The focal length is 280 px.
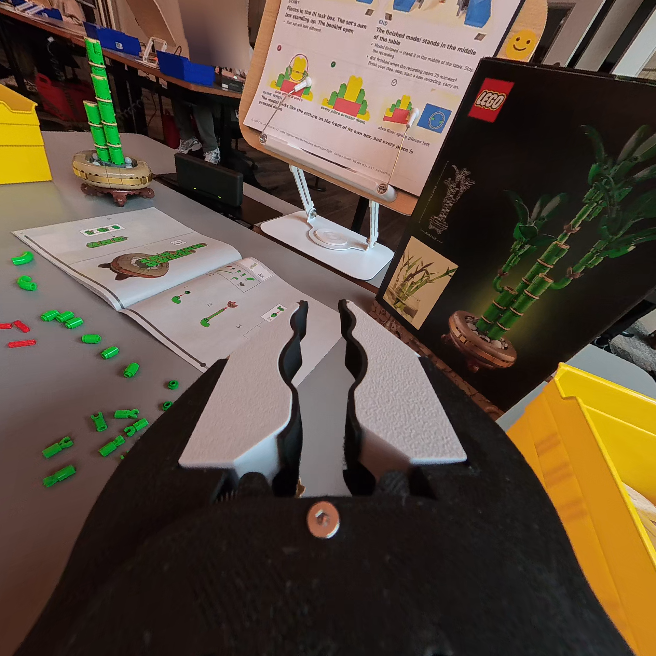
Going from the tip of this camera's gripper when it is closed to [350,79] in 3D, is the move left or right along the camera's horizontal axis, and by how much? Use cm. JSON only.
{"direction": "right", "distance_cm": 2.9}

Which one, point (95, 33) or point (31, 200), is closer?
point (31, 200)

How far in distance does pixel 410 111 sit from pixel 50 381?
0.44m

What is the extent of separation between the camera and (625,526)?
13.3cm

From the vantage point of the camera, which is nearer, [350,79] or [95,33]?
[350,79]

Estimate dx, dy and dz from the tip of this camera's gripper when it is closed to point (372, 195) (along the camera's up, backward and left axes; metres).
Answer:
(0.161, -0.210, -0.060)

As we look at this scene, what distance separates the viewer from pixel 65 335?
245 mm

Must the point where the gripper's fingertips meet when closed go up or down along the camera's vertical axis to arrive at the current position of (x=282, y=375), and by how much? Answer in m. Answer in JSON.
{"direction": "down", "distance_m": 0.029}

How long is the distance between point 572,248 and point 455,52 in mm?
262

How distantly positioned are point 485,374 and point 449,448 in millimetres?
240

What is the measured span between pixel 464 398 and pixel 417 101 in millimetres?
378

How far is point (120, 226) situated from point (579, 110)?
0.51 m

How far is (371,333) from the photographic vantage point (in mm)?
108

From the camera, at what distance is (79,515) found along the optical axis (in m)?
0.16

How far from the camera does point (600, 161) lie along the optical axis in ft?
0.59

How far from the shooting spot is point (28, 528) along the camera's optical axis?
15.3 centimetres

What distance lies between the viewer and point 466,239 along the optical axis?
0.25 m

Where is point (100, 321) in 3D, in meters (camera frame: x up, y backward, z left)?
(0.006, -0.265, 0.219)

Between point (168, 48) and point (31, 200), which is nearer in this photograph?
point (31, 200)

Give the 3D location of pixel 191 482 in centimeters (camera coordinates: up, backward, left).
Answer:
(-3.4, -6.0, 3.0)

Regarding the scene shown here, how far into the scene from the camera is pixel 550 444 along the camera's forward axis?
199mm

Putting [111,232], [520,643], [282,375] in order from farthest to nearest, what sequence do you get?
1. [111,232]
2. [282,375]
3. [520,643]

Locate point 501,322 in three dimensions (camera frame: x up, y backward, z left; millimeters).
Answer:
(5, -247, -156)

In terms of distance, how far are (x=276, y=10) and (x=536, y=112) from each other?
382 mm

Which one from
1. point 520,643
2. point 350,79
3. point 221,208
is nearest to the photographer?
point 520,643

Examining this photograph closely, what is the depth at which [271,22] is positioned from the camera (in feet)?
1.21

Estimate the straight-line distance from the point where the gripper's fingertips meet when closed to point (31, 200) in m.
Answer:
0.50
